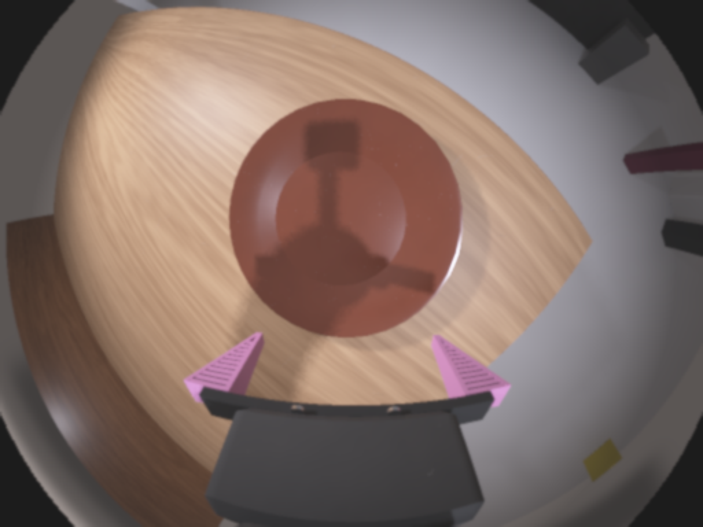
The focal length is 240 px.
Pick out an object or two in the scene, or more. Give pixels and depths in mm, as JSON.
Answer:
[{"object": "plate", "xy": [345, 217], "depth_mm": 213}]

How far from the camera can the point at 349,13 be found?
77.4 cm

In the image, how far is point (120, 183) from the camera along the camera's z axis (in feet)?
0.938

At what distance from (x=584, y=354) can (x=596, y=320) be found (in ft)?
0.778

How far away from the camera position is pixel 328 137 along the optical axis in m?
0.195

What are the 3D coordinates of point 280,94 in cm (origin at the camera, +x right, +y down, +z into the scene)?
(-7.6, -18.2, 20.1)

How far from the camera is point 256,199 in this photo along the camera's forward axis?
219mm

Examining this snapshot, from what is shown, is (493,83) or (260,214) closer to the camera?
(260,214)

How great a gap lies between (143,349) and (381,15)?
5.490 feet

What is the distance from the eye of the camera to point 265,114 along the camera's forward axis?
20.9 centimetres

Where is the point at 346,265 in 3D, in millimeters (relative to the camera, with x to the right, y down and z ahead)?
(-4, 2, 222)

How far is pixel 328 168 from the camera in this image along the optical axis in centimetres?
20.6

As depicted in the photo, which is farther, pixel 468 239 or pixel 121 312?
pixel 121 312

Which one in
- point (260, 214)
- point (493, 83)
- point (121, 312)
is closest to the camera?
point (260, 214)

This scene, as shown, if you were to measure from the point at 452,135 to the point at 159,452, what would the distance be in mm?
1053

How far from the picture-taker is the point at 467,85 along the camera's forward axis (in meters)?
0.780

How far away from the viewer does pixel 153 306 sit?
1.040 feet

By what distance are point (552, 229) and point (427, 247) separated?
0.138 meters
